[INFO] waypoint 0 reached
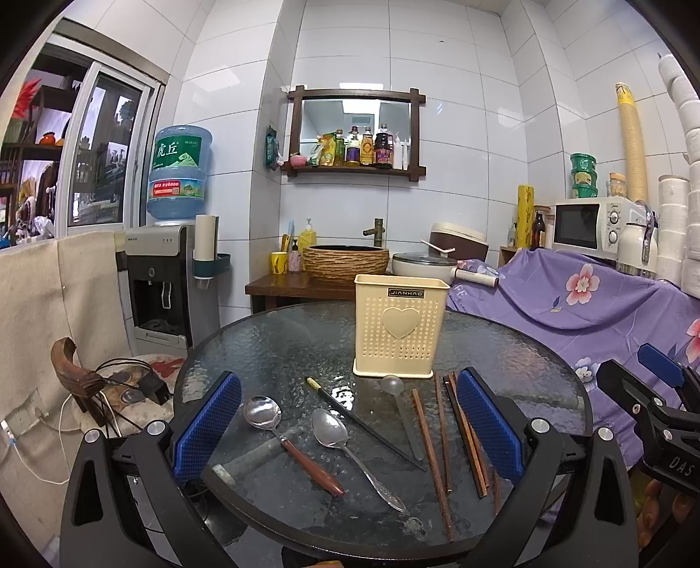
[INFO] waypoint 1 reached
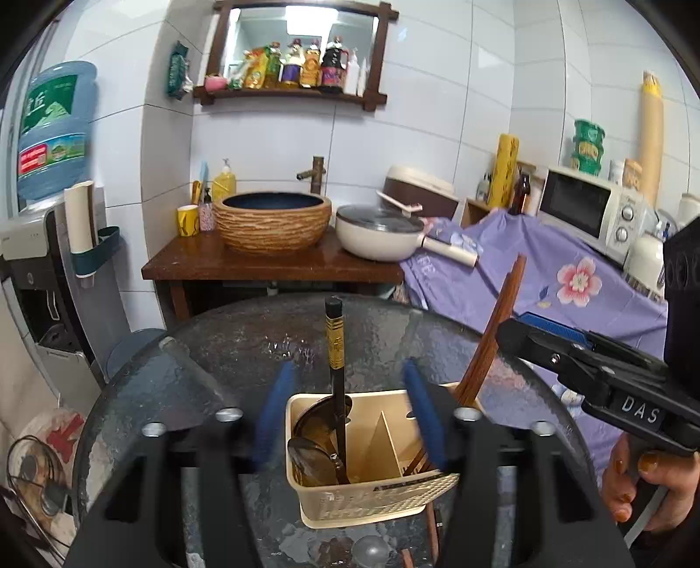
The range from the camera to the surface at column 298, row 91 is 76.0 cm.
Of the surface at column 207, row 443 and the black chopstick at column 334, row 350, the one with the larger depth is the black chopstick at column 334, row 350.
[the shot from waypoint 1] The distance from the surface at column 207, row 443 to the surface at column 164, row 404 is 33.4 cm.
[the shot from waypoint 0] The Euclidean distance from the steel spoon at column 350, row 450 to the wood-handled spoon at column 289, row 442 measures 6.8 cm.
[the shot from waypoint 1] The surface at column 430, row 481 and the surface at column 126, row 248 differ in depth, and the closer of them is the surface at column 430, row 481.
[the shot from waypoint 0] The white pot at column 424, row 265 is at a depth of 100.5 cm.
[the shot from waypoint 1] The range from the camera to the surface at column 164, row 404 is 28.7 cm.
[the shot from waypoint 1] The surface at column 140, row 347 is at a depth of 67.1 cm.
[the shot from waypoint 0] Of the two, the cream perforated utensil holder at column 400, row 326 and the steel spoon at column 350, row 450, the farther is the cream perforated utensil holder.
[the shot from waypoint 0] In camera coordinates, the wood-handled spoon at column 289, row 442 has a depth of 25.7 cm.
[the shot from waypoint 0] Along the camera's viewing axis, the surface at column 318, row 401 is 35.0 cm out.
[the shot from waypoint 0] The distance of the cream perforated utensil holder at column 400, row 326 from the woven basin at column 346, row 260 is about 66.2 cm.
